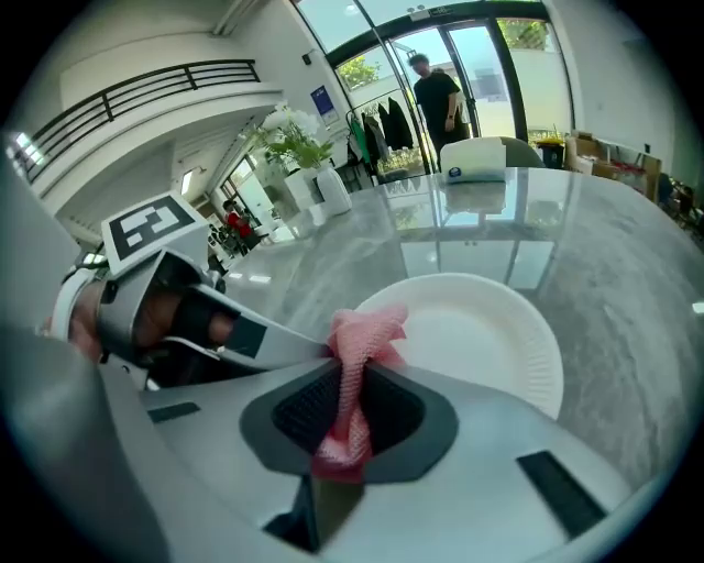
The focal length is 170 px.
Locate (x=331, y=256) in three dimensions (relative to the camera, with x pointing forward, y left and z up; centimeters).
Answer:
(26.5, 3.3, 3.5)

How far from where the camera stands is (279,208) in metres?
3.508

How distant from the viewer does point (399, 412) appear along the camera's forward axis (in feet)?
0.215

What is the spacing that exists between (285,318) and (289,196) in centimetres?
369.1

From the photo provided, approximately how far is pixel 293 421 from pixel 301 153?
1.536 ft

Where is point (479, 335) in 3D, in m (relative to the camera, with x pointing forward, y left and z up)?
(0.098, -0.091, -0.042)

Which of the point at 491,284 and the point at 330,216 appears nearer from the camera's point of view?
the point at 491,284

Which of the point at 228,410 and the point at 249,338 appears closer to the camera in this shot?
the point at 228,410

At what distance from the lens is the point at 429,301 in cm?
13.3

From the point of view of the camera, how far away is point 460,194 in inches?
10.23

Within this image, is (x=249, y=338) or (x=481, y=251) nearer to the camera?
(x=249, y=338)

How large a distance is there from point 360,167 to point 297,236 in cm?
284.1

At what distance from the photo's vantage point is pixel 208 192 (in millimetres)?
4049

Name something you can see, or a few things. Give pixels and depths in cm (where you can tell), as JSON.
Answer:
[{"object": "person", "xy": [440, 95]}, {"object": "cloth", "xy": [364, 337], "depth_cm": 10.4}, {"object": "plate", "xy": [485, 329], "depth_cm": 9.8}]

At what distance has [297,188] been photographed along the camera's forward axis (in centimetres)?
292.0

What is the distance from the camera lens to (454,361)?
9.5 centimetres

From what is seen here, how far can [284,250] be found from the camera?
1.271 ft

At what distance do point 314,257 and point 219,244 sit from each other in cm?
502.2
